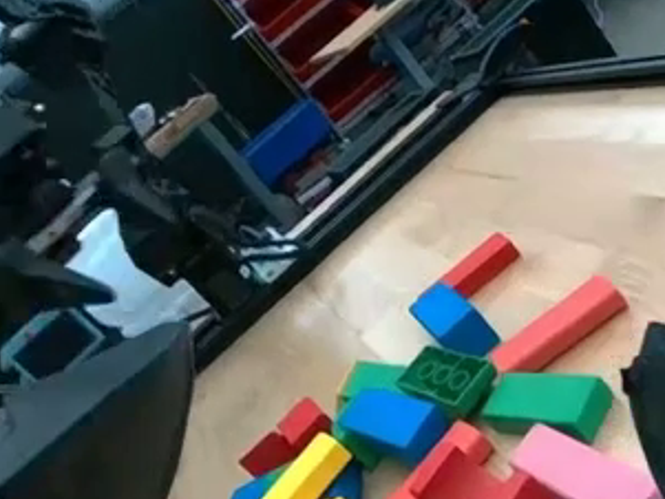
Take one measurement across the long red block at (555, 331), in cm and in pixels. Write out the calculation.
Physical size ≈ 7.3 cm
Endpoints: (502, 370), (614, 288)
Apparent size = √((614 - 502)² + (370 - 288)²) = 139 px
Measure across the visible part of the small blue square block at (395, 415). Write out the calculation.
Physical size ≈ 3.0 cm
Endpoints: (381, 446), (406, 395)
Apparent size = √((406 - 381)² + (446 - 395)²) = 57 px
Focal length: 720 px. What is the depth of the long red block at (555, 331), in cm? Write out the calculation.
Depth = focal length · physical size / apparent size = 720 · 7.3 / 139 = 37.8 cm
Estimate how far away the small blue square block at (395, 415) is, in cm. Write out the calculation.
Depth = focal length · physical size / apparent size = 720 · 3.0 / 57 = 37.9 cm
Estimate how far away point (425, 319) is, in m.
0.449
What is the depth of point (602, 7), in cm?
377.0
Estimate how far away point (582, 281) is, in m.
0.421
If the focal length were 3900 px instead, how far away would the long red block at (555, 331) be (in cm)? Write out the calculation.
Depth = focal length · physical size / apparent size = 3900 · 7.3 / 139 = 204.8 cm
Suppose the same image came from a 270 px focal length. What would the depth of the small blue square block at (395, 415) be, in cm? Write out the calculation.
Depth = focal length · physical size / apparent size = 270 · 3.0 / 57 = 14.2 cm
